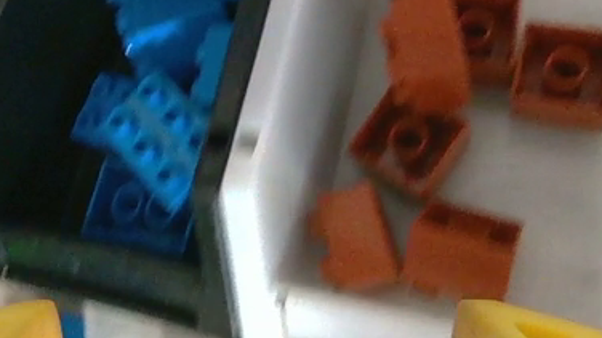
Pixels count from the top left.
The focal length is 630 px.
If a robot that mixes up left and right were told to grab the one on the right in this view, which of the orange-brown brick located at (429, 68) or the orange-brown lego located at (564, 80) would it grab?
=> the orange-brown brick
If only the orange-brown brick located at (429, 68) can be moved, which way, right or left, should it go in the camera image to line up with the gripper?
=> left
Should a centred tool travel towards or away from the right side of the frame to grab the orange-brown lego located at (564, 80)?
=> towards
